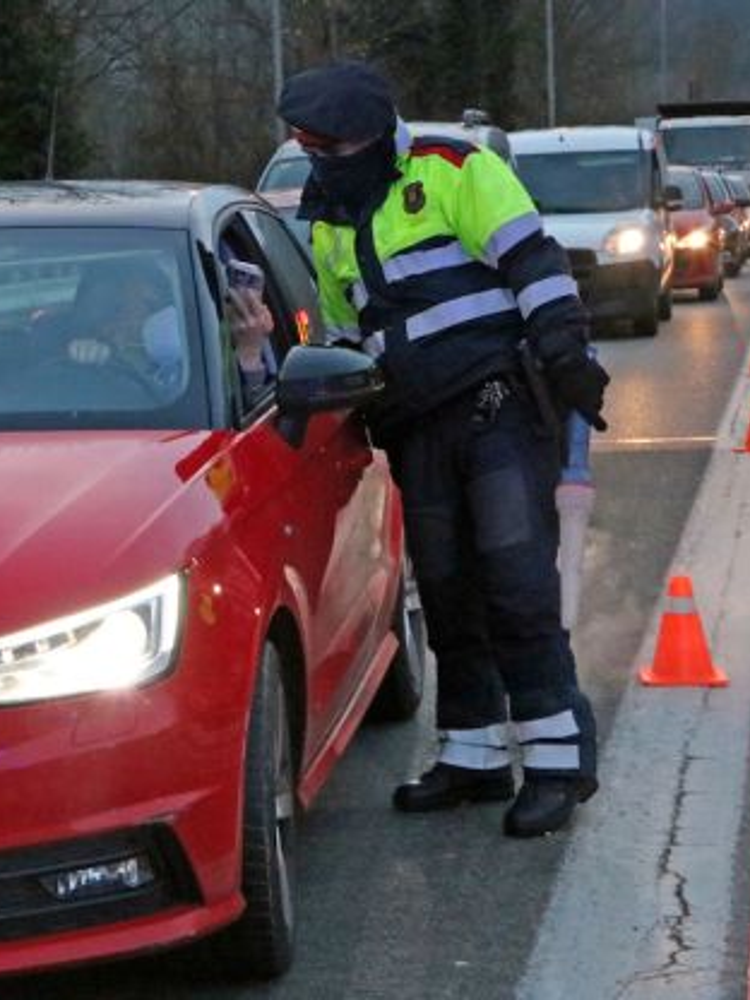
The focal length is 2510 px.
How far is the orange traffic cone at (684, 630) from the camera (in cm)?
753.5
